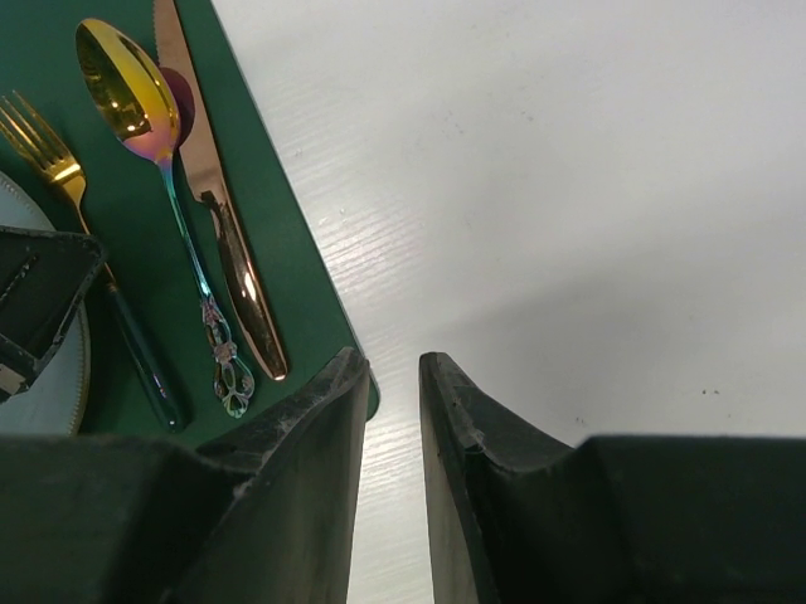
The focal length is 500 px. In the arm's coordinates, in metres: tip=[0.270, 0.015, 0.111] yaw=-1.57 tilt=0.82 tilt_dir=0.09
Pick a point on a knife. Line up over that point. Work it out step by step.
Knife: pixel (197, 151)
Spot straight below the gripper: (412, 324)
Gap right in the image ≈ -0.112 m
Gap up in the image ≈ 0.089 m
Image right, in the arm's axes = (cos(yaw), sin(yaw)) = (cos(-1.57), sin(-1.57)) = (0.001, -1.000)
Image up, in the arm's axes = (-sin(yaw), cos(yaw)) = (1.000, 0.001)
Move = gap right * image right + gap up * image up = -0.112 * (0.001, -1.000) + 0.089 * (1.000, 0.001) = (0.089, 0.112) m
New position = tip + move = (0.270, 0.015) + (0.089, 0.112) = (0.359, 0.127) m
Distance to move = sqrt(0.089^2 + 0.112^2) = 0.143 m
Lined up before the move (within 0.02 m)? 0.143 >= 0.02, so no
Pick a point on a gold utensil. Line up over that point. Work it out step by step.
Gold utensil: pixel (34, 141)
Spot straight below the gripper: (412, 324)
Gap right in the image ≈ -0.204 m
Gap up in the image ≈ 0.096 m
Image right, in the arm's axes = (cos(yaw), sin(yaw)) = (cos(-1.57), sin(-1.57)) = (0.001, -1.000)
Image up, in the arm's axes = (-sin(yaw), cos(yaw)) = (1.000, 0.001)
Move = gap right * image right + gap up * image up = -0.204 * (0.001, -1.000) + 0.096 * (1.000, 0.001) = (0.096, 0.204) m
New position = tip + move = (0.270, 0.015) + (0.096, 0.204) = (0.366, 0.219) m
Distance to move = sqrt(0.096^2 + 0.204^2) = 0.225 m
Lined up before the move (within 0.02 m)? 0.225 >= 0.02, so no
